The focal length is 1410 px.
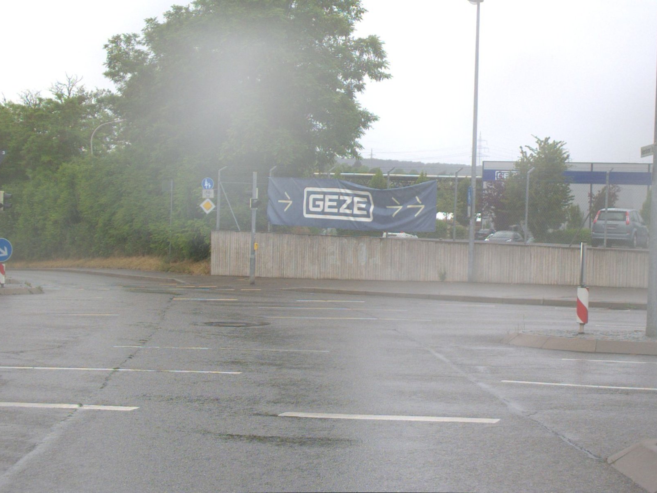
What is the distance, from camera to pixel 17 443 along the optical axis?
10.1 metres

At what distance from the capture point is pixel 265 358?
56.2 feet

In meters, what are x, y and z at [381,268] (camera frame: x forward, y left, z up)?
(42.10, -1.58, -0.66)

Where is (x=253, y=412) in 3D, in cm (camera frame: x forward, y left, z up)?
(1190, 64, -139)

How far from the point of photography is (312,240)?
145 ft

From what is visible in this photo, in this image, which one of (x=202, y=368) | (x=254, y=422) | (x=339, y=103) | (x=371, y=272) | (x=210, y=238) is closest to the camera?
(x=254, y=422)

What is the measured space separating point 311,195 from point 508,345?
83.2 ft

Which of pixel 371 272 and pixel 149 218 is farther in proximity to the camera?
pixel 149 218

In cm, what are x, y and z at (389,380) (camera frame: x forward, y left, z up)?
(1454, -63, -137)

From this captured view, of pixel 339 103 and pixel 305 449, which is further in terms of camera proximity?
pixel 339 103

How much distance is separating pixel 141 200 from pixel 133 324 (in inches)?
1738

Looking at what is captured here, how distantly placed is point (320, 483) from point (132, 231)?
61.4 meters

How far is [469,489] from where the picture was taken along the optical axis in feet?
27.3

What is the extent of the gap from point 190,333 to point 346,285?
16313mm

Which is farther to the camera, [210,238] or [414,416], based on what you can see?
[210,238]

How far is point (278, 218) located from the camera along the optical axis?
159ft

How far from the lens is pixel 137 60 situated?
57949mm

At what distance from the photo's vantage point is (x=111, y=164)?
73.4m

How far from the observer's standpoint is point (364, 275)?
1675 inches

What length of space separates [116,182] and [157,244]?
35.3ft

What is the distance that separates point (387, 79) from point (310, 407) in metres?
39.0

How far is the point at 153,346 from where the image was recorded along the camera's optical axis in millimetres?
18757

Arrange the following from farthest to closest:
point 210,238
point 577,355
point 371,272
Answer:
point 210,238 → point 371,272 → point 577,355
